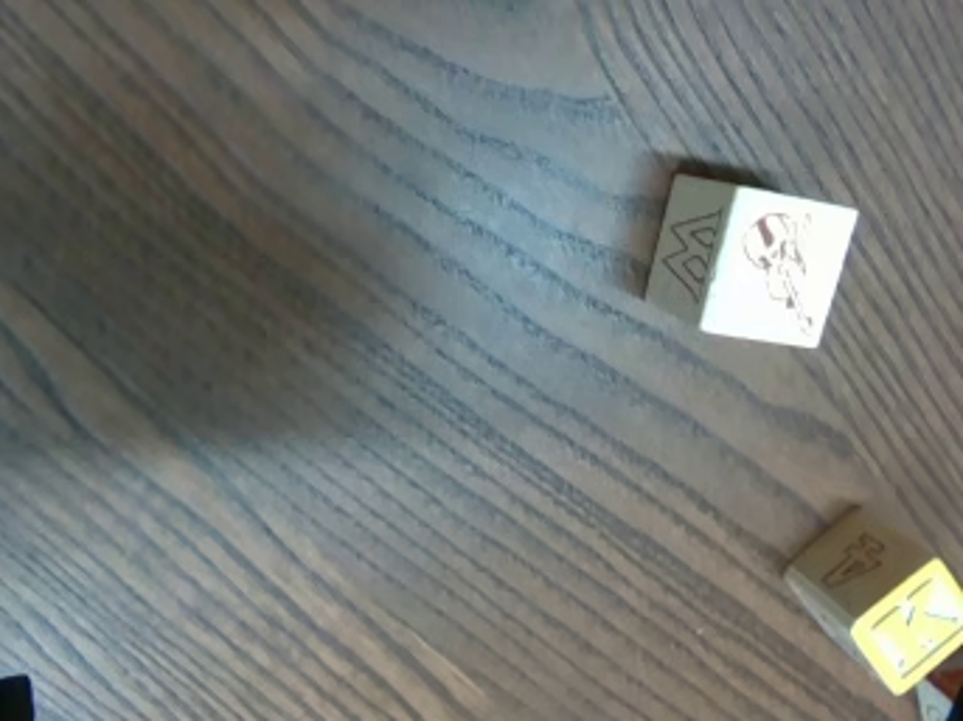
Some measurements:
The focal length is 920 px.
(1) How wide must the gripper open to fit around the cream cube located at (748,262)? Use a full sentence.
Solution: A gripper closing on the cream cube located at (748,262) needs an opening of about 39 mm.
